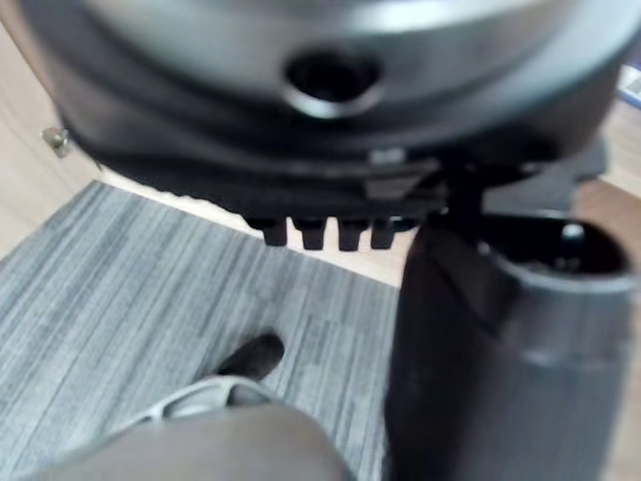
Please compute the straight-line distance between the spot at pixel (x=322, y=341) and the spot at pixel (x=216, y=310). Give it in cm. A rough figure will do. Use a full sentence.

The spot at pixel (x=322, y=341) and the spot at pixel (x=216, y=310) are 20 centimetres apart.

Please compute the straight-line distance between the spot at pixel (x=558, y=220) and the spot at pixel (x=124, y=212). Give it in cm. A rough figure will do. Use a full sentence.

The spot at pixel (x=558, y=220) and the spot at pixel (x=124, y=212) are 65 centimetres apart.

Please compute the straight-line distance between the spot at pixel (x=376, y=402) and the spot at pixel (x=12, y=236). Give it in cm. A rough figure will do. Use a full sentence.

The spot at pixel (x=376, y=402) and the spot at pixel (x=12, y=236) are 66 centimetres apart.

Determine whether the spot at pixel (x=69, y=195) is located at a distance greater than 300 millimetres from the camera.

yes

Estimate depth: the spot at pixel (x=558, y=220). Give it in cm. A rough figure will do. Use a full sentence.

Measured from the camera, the spot at pixel (x=558, y=220) is 5 centimetres away.

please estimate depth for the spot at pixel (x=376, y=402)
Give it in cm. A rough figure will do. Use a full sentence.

The spot at pixel (x=376, y=402) is at a depth of 56 centimetres.

